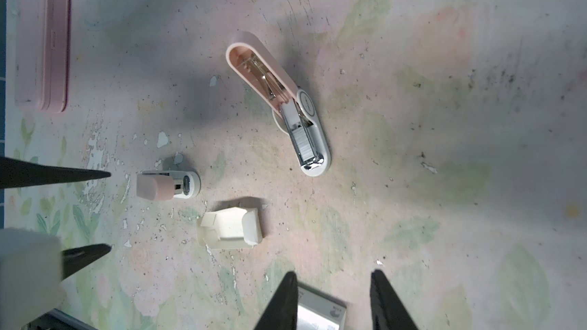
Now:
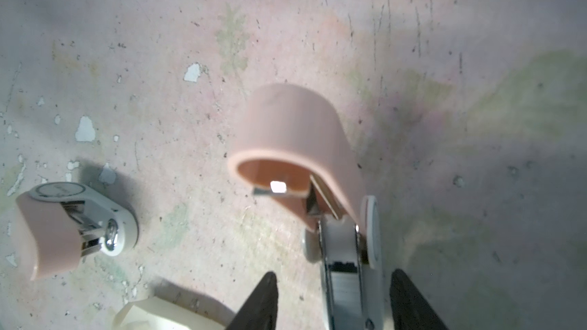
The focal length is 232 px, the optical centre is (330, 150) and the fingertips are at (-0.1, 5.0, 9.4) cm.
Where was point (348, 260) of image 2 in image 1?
[297, 121]
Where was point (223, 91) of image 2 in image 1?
[229, 83]
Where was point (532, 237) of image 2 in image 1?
[378, 80]
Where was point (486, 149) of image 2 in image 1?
[348, 51]
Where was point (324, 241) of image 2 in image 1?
[284, 116]
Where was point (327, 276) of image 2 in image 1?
[291, 134]
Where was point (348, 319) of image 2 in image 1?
[307, 152]
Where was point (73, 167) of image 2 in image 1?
[158, 164]
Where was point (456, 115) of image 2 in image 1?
[332, 43]
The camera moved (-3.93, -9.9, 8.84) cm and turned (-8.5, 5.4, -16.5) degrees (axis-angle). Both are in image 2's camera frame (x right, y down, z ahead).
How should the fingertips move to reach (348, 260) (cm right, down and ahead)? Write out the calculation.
In image 1: (297, 121)
Lens distortion: small
Corrected for the turn = (297, 121) rotated by (8.5, -5.4, 16.5) degrees = (288, 73)
Shift in y = 73 - 260 = -187 px
Pixels from centre = 73 - 150 = -77 px
Depth = (focal length · move down - pixels from centre · move ahead) / shift = (232 · (-9.9) - (-77) · 8.84) / (-187) = (-2296.8 - (-680.68)) / (-187) = -1616.12 / (-187) = 8.6 cm
Right of the camera ≈ 0.7 cm
Down from the camera ≈ 3.8 cm
Offset = (right, down, depth) - fingertips = (0.7, 3.8, 8.6) - (-0.1, 5.0, 9.4) = (0.8, -1.2, -0.8) cm
Between the fingers? maybe
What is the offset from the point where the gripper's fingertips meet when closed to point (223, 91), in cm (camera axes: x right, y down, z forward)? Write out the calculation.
In image 1: (229, 83)
Lens distortion: small
Corrected for the turn = (229, 83) rotated by (8.5, -5.4, 16.5) degrees = (226, 7)
Shift in y = 7 - 91 = -84 px
Pixels from centre = 7 - 150 = -143 px
Depth = (focal length · move down - pixels from centre · move ahead) / shift = (232 · (-9.9) - (-143) · 8.84) / (-84) = (-2296.8 - (-1264.12)) / (-84) = -1032.68 / (-84) = 12.3 cm
Right of the camera ≈ -5.8 cm
Down from the camera ≈ -3.0 cm
Offset = (right, down, depth) - fingertips = (-5.8, -3.0, 12.3) - (-0.1, 5.0, 9.4) = (-5.7, -8.0, 2.9) cm
Between the fingers? no
